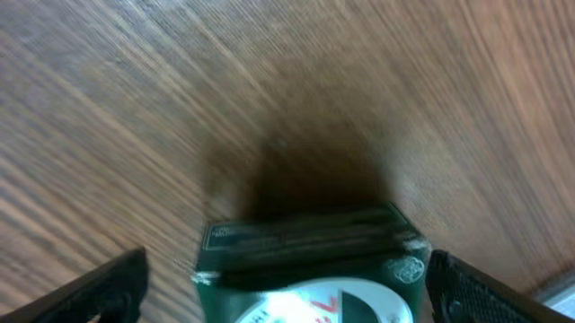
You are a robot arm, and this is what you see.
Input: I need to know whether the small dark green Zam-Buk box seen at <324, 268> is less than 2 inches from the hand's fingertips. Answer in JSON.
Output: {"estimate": true}
